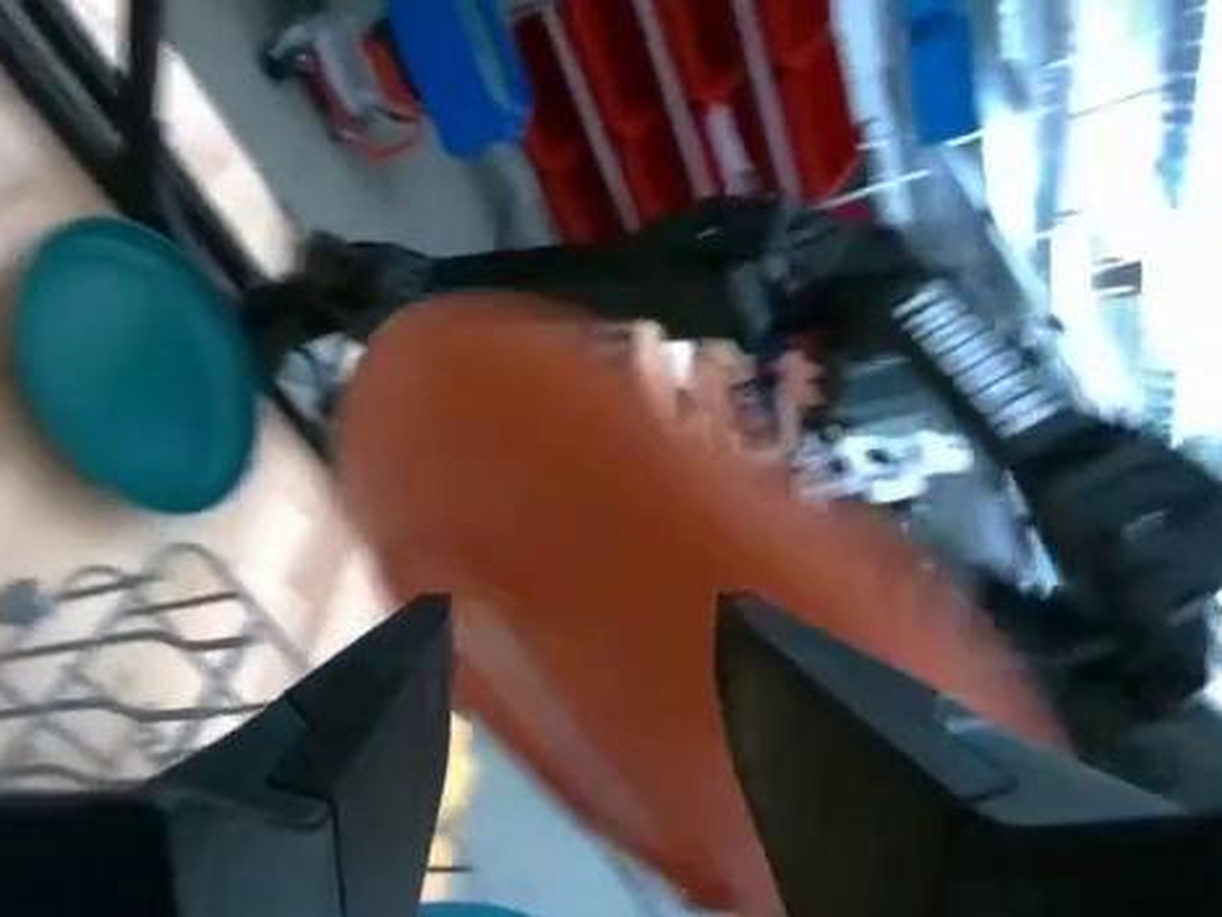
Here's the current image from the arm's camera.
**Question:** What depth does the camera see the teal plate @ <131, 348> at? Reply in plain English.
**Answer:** The range from the camera to the teal plate @ <131, 348> is 54.7 cm.

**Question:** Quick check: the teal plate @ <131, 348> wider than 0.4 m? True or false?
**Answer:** false

